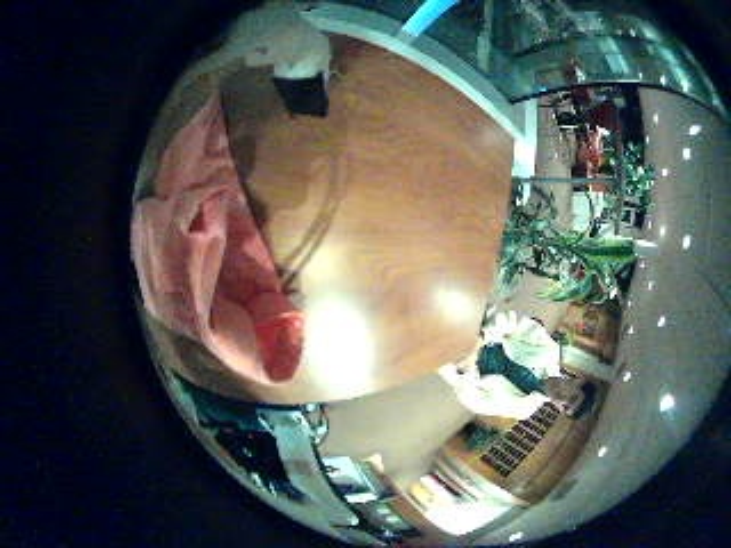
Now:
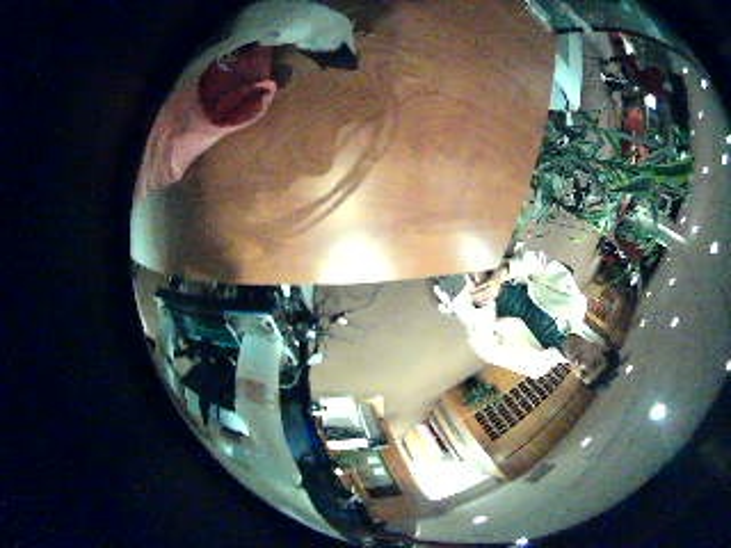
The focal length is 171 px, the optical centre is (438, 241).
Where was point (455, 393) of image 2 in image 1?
[456, 441]
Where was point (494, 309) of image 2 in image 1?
[476, 370]
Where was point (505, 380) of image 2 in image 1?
[504, 420]
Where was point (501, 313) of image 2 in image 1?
[483, 372]
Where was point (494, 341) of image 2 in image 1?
[481, 395]
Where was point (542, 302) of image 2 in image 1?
[518, 357]
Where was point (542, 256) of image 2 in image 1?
[513, 316]
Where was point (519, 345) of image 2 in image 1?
[503, 396]
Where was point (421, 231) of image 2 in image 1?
[413, 355]
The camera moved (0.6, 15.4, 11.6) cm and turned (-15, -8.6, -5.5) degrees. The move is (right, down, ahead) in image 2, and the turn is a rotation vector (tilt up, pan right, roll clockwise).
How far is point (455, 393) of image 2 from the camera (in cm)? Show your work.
Match in image 1: (456, 441)
Lens distortion: too large to triangulate
Depth by eye ≈ 314.4 cm
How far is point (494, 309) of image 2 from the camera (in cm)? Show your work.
Match in image 1: (476, 370)
Lens distortion: too large to triangulate
Depth by eye ≈ 66.4 cm
